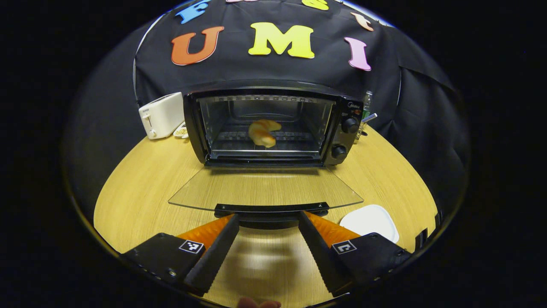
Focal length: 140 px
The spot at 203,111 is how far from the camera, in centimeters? About 21.9 cm.
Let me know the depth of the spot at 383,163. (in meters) That's 0.318 m.
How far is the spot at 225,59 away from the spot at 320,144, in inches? About 25.0 in, straight-line.
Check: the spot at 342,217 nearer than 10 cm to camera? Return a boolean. False
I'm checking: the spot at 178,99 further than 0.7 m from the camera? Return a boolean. False
